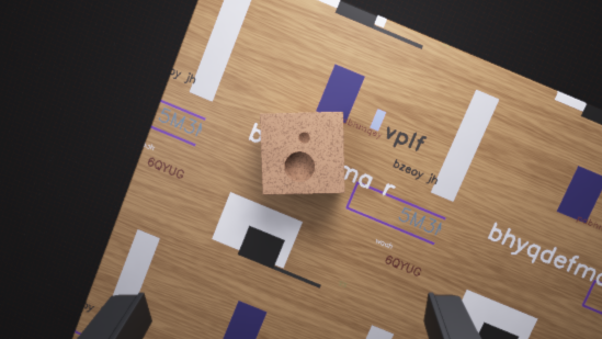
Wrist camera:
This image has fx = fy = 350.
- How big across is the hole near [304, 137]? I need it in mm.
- 11 mm
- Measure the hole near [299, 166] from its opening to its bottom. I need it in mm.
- 13 mm
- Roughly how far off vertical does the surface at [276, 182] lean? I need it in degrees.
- 90 deg
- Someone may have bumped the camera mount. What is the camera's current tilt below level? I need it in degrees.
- 81 deg
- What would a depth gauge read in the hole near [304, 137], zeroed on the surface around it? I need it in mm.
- 6 mm
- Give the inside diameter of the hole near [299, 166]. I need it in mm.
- 31 mm
